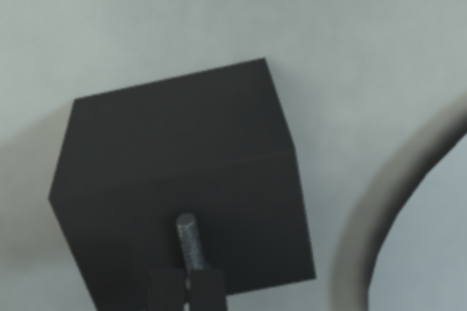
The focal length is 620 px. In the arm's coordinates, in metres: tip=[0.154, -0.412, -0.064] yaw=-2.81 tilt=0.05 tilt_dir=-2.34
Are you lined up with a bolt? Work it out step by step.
Bolt: at (191, 244)
Going straight down, the gripper lands at: (184, 231)
Gap right in the image ≈ 0.002 m
Gap up in the image ≈ -0.004 m
Image right, in the arm's axes = (cos(yaw), sin(yaw)) = (cos(-2.81), sin(-2.81)) = (-0.946, -0.326)
Image up, in the arm's axes = (-sin(yaw), cos(yaw)) = (0.326, -0.946)
Move = gap right · image right + gap up · image up = 0.002 · (-0.946, -0.326) + (-0.004) · (0.326, -0.946) = (-0.003, 0.003) m
Goal = tip + move = (0.154, -0.412) + (-0.003, 0.003) = (0.151, -0.409) m
Length of the move = √((-0.003)² + 0.003²) = 0.004 m
Lined up (within 0.02 m)? 0.004 < 0.02, so yes
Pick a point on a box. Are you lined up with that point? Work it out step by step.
Box: at (176, 170)
Going straight down, the gripper lands at: (184, 231)
Gap right in the image ≈ -0.001 m
Gap up in the image ≈ 0.014 m
Image right, in the arm's axes = (cos(yaw), sin(yaw)) = (cos(-2.81), sin(-2.81)) = (-0.946, -0.326)
Image up, in the arm's axes = (-sin(yaw), cos(yaw)) = (0.326, -0.946)
Move = gap right · image right + gap up · image up = -0.001 · (-0.946, -0.326) + 0.014 · (0.326, -0.946) = (0.006, -0.013) m
Goal = tip + move = (0.154, -0.412) + (0.006, -0.013) = (0.160, -0.425) m
Length of the move = √(0.006² + (-0.013)²) = 0.014 m
Lined up (within 0.02 m)? 0.014 < 0.02, so yes
